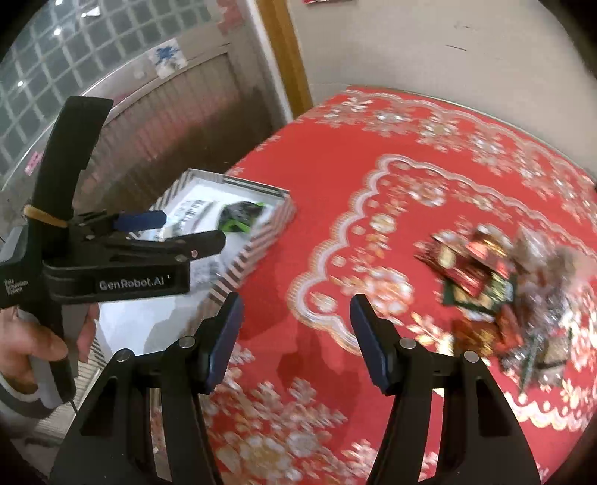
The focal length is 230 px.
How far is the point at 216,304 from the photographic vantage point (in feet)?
0.714

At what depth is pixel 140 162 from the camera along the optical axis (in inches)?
15.97

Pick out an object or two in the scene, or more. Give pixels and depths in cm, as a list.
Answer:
- red counter (335,186): 30.1 cm

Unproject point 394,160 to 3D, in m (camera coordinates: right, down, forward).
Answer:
(0.148, -0.126, 0.306)

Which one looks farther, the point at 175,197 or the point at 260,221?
the point at 175,197

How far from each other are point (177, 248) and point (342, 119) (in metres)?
0.420

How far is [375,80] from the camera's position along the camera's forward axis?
0.494 m

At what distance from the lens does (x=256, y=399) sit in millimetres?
174

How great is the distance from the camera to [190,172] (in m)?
0.364

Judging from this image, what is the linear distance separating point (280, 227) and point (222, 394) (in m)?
0.195

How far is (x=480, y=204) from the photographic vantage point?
228mm

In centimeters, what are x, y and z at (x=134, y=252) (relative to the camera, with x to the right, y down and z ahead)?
(-8.6, 0.4, 10.1)

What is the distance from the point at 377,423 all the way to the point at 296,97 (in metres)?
0.800

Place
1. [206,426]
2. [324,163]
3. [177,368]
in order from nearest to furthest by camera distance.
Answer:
1. [177,368]
2. [206,426]
3. [324,163]

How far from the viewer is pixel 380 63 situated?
445 millimetres

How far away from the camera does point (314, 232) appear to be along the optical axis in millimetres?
266

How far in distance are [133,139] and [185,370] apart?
51.4 cm

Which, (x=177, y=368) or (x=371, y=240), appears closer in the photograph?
(x=177, y=368)
